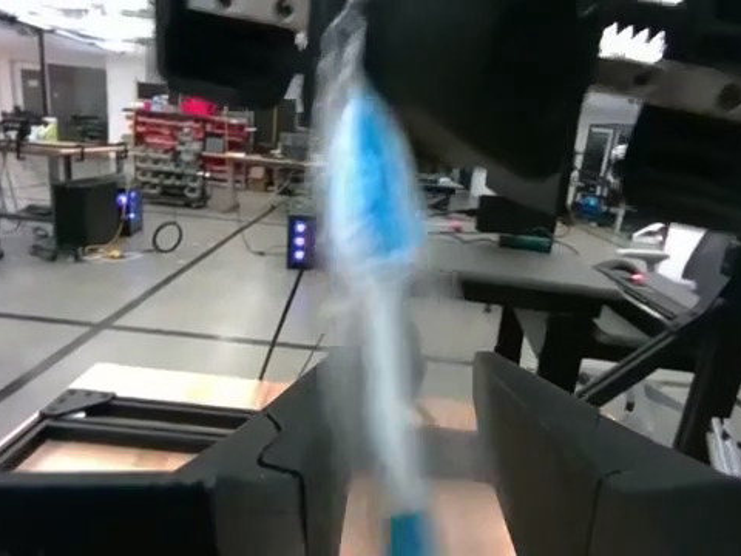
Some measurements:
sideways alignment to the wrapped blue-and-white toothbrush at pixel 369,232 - left: 0.4 inches
